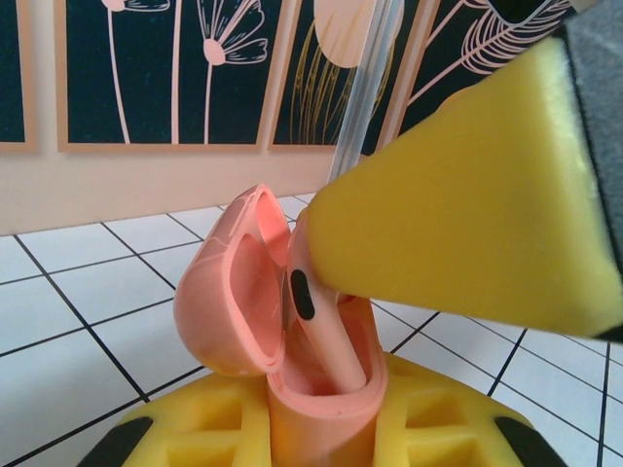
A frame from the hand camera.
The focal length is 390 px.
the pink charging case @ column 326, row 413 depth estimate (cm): 6.0
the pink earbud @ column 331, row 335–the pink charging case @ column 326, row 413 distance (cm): 1.2
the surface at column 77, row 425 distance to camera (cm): 26.5
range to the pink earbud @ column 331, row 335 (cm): 6.5
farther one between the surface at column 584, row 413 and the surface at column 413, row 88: surface at column 413, row 88
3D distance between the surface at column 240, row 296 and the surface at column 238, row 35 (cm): 60.0
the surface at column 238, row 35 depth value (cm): 57.0
